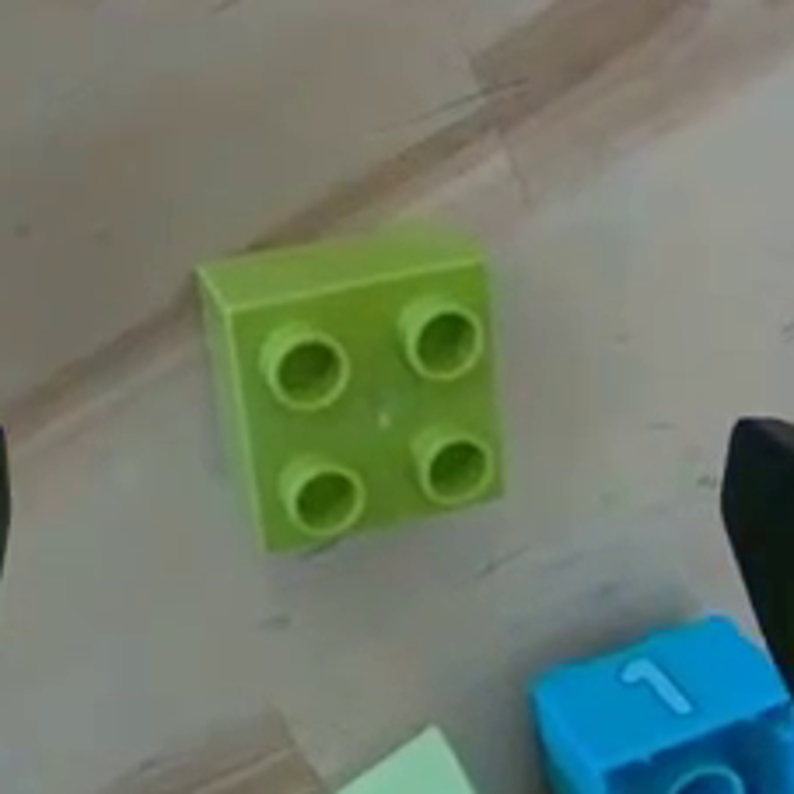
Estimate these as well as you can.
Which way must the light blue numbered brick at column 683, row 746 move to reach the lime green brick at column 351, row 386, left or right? left
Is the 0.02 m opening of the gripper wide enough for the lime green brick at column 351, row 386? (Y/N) N
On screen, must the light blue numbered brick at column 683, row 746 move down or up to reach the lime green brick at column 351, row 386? up
